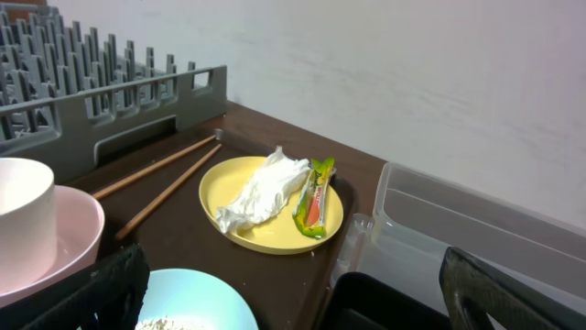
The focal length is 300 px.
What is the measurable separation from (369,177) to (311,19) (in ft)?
1.05

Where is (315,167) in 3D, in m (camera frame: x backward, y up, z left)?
(-0.425, -0.006, -0.036)

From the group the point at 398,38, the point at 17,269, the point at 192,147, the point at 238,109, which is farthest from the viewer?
the point at 238,109

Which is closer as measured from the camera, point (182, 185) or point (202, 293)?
point (202, 293)

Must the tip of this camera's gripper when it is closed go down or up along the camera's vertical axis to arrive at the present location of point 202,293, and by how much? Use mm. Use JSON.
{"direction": "down", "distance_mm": 66}

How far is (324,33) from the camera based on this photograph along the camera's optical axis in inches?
22.47

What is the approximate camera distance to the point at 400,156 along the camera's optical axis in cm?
60.0

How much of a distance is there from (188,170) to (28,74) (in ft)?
1.26

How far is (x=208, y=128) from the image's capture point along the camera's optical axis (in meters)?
0.52

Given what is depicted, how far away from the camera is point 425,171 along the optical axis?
0.59 metres

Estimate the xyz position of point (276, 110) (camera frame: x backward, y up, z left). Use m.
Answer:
(-0.668, 0.119, 0.030)

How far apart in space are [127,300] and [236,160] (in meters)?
0.35

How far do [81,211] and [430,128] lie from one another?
0.55m

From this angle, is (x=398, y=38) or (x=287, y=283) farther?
(x=398, y=38)

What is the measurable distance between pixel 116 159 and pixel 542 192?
2.304 feet

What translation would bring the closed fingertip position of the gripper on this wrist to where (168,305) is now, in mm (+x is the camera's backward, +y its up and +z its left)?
(-139, -78, 97)

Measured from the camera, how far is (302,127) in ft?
2.16

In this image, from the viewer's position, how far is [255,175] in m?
0.42

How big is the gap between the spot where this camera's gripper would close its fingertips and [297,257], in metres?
0.24

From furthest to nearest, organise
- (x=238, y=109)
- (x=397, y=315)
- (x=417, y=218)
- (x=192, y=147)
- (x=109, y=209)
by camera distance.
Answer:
1. (x=238, y=109)
2. (x=192, y=147)
3. (x=417, y=218)
4. (x=109, y=209)
5. (x=397, y=315)

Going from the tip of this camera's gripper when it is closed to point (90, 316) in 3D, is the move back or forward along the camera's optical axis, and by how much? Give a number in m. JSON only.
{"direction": "back", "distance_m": 0.025}

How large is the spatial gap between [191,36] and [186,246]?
0.55 m

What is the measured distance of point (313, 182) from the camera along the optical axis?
40.2cm

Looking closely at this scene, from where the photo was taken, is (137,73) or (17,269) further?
(137,73)

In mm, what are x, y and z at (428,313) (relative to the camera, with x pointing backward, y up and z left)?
(-258, -131, -121)

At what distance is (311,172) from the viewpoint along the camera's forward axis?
0.41 m

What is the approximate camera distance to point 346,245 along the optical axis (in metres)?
0.36
